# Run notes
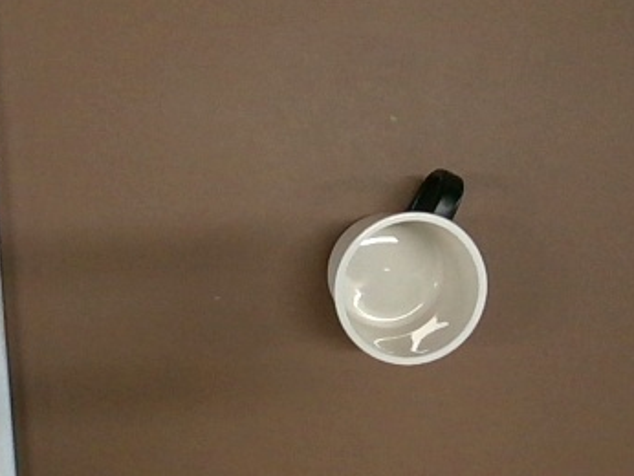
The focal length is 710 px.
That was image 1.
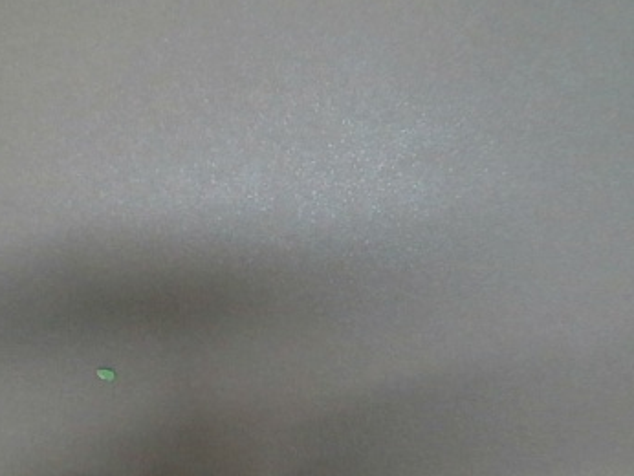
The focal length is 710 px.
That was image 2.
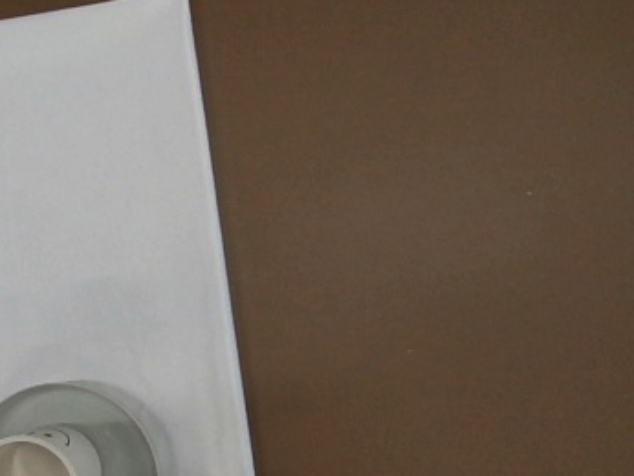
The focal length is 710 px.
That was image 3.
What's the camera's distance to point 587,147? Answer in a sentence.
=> That's 66.7 cm.
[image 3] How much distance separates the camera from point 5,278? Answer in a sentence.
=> I'd estimate 64.8 cm.
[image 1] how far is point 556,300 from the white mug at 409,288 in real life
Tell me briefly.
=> Close to 11.2 cm.
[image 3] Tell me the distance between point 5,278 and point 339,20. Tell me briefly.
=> Best guess: 39.3 cm.
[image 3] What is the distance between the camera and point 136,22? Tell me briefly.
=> Roughly 67.2 cm from the viewpoint.
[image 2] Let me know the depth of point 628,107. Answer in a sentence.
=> The camera is 21.5 cm from point 628,107.
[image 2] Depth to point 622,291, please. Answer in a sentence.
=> Point 622,291 sits about 21.4 cm away.
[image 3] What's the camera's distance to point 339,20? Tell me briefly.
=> 67.6 cm, roughly.
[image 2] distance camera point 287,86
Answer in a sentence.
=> It's 20.5 cm away.
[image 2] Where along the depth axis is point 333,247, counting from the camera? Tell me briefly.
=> Roughly 20.6 cm from the viewpoint.
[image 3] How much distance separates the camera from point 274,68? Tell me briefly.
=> Depth: 67.1 cm.
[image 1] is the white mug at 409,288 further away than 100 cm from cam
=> No
